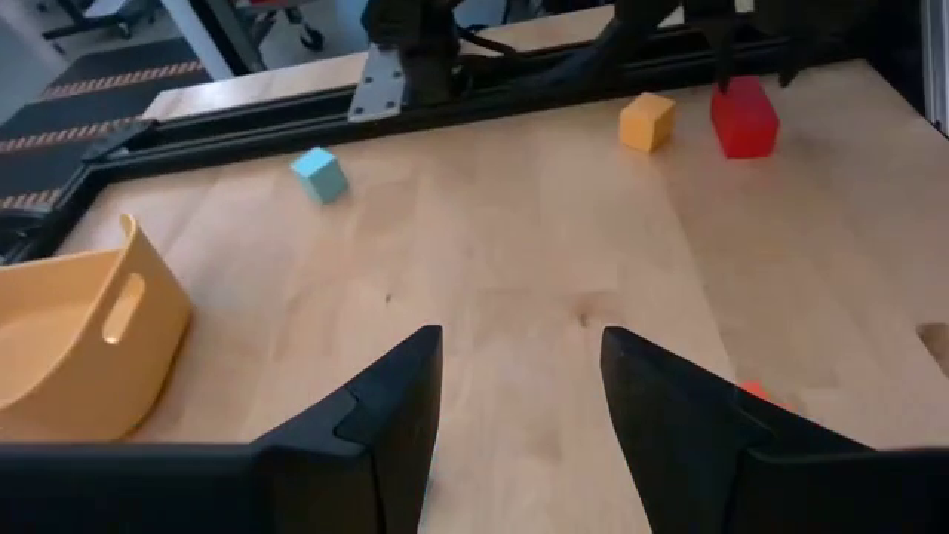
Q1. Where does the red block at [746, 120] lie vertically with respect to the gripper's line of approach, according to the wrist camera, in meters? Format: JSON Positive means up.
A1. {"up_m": 0.041}

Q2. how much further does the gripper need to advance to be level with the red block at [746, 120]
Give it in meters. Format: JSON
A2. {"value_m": 0.250}

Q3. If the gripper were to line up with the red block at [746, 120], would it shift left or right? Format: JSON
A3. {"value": "right"}

